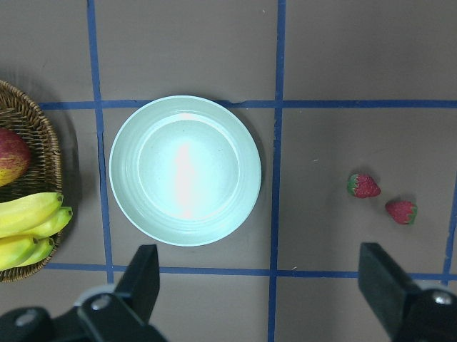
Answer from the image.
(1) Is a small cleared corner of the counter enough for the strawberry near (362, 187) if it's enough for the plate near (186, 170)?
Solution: yes
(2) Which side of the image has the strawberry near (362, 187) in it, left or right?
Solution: right
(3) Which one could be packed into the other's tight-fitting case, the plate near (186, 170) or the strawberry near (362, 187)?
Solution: the strawberry
